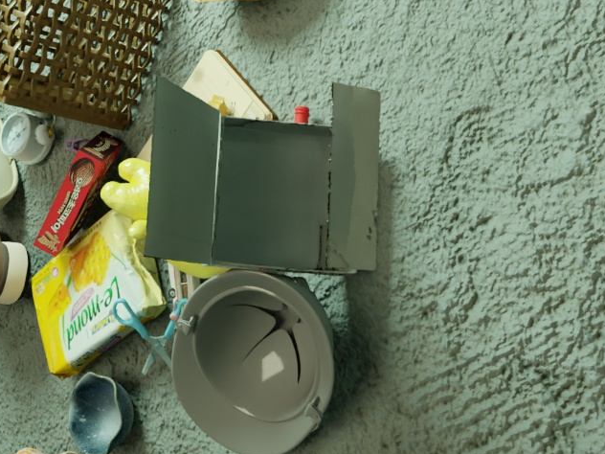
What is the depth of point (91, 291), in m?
1.192
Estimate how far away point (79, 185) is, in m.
1.227
